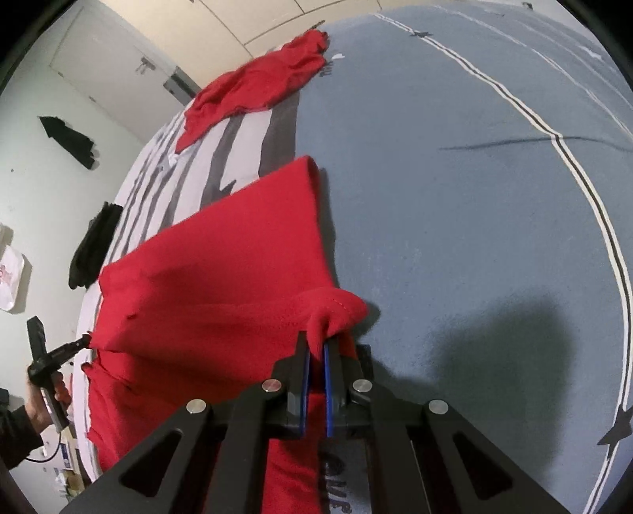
**Question:** what is distance of the spot at pixel <506, 158> to the camera
Use centimeters. A rough figure will do.
**Answer:** approx. 12 cm

**Question:** what is distance of the spot at pixel <213, 201> to the camera
Use centimeters. A rough figure will do.
**Answer:** approx. 25 cm

**Question:** what is distance of the spot at pixel <218, 147> to the camera
Use centimeters. A rough figure will do.
**Answer:** approx. 32 cm

**Question:** what is distance of the spot at pixel <511, 158> to the camera
Use centimeters. A rough figure will do.
**Answer:** approx. 12 cm

**Question:** what is distance of the spot at pixel <460, 196> to the camera
Use centimeters. A rough figure will do.
**Answer:** approx. 13 cm

**Question:** what is distance of the spot at pixel <409, 119> to the camera
Use centimeters. A rough figure will do.
**Answer:** approx. 17 cm

**Question:** What distance separates the spot at pixel <317, 106> from the camera? Use centimeters. A rough figure will do.
**Answer:** approx. 24 cm

